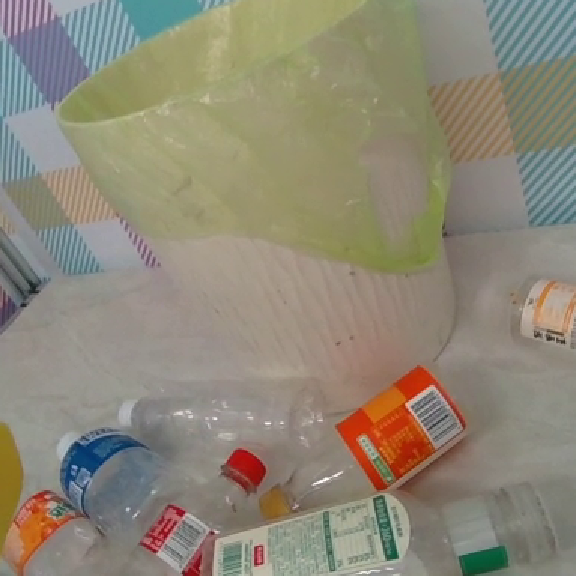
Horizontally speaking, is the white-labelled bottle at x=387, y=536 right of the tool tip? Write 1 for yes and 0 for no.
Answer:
1
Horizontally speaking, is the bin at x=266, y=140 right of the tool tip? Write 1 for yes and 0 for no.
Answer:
0
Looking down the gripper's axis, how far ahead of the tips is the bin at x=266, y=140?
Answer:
25.5 centimeters
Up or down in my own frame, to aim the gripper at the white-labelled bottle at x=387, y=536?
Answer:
down
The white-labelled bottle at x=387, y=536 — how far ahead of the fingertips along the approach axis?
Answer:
15.1 centimeters
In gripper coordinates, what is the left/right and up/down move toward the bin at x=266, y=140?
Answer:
left by 2.2 centimeters, then down by 3.2 centimeters
